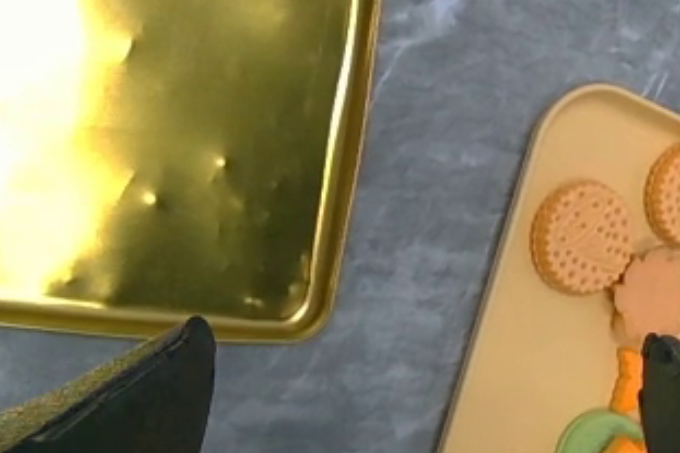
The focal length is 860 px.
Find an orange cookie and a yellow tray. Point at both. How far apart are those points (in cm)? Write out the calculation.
Orange cookie: pixel (580, 235), depth ≈ 36.3 cm
Yellow tray: pixel (79, 33), depth ≈ 28.9 cm
Difference across the image ≈ 19.2 cm
Depth difference = 36.3 − 28.9 = 7.4 cm
Distance = √(difference across the image² + depth difference²) = √(19.2² + 7.4²) = 20.6 cm
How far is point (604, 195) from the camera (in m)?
0.367
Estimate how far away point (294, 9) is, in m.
0.318
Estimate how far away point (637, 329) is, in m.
0.377
